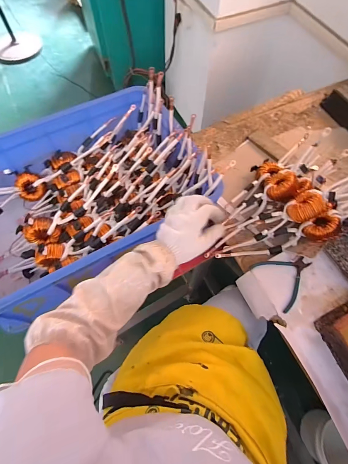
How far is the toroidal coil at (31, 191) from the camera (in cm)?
71.5
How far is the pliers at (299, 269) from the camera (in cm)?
61.6
